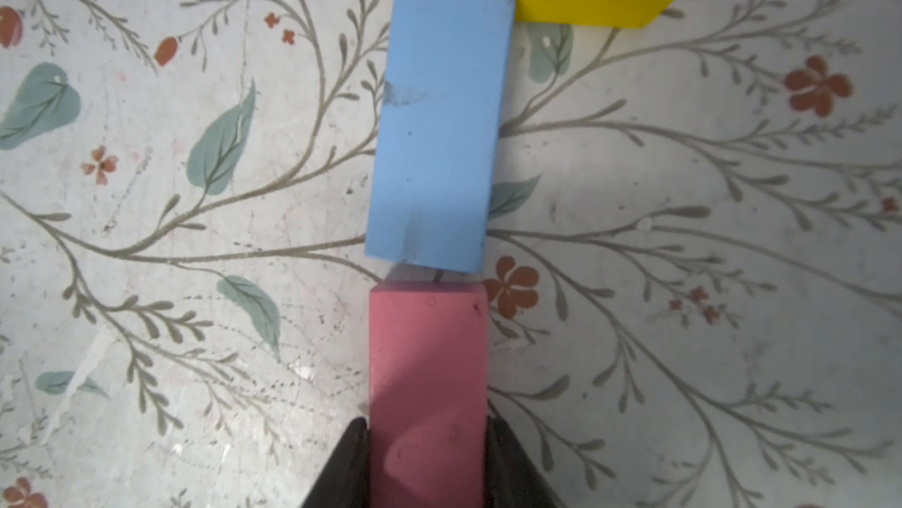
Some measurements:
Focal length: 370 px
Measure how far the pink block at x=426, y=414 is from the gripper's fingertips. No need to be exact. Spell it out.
twelve millimetres

